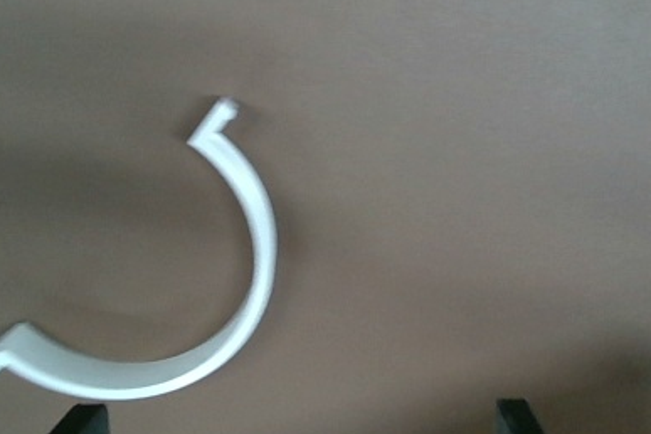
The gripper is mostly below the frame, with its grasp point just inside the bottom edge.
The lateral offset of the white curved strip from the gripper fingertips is 15.9 cm left.
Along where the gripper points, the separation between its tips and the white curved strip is 16.9 cm.
